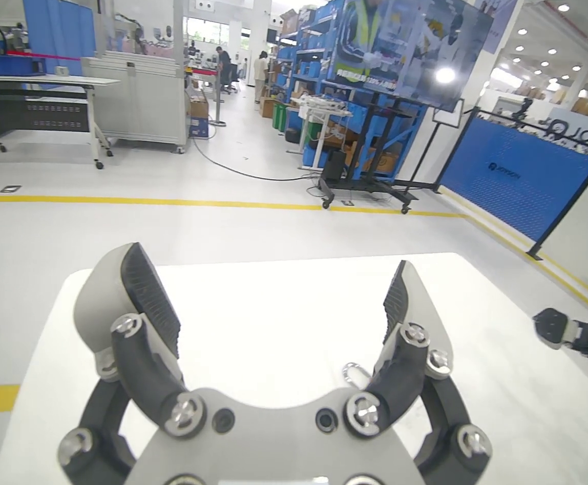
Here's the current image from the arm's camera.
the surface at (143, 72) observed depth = 236 cm
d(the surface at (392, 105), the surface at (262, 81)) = 541 cm
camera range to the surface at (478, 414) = 37 cm
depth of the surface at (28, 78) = 161 cm
